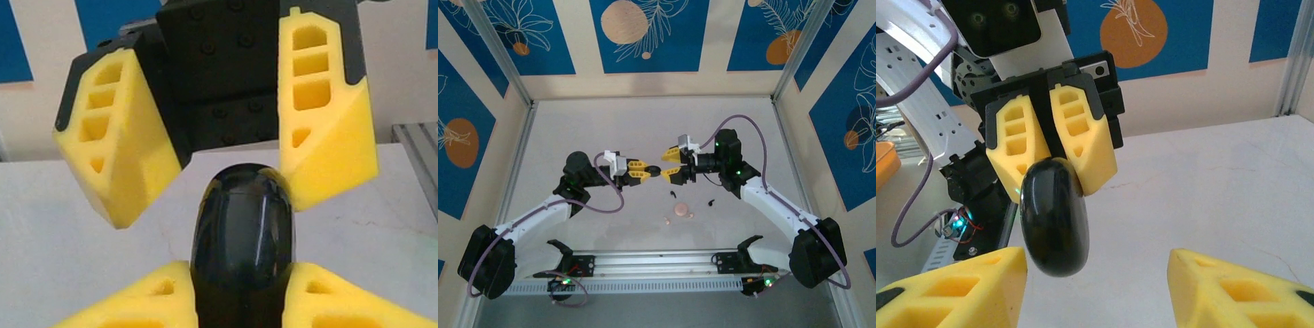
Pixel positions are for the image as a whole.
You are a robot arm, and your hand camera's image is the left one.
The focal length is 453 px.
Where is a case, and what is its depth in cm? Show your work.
Location: (241, 251)
Opposite edges: (191, 274), (286, 285)
Size in the image = √((286 - 191)² + (285 - 274)²) = 96 px
Real size ≈ 1.7 cm
Distance from the camera = focal length · real size / size in the image = 453 · 1.7 / 96 = 8.0 cm
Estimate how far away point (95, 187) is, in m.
0.130
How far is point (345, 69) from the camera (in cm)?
12.8
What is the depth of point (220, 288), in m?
0.079
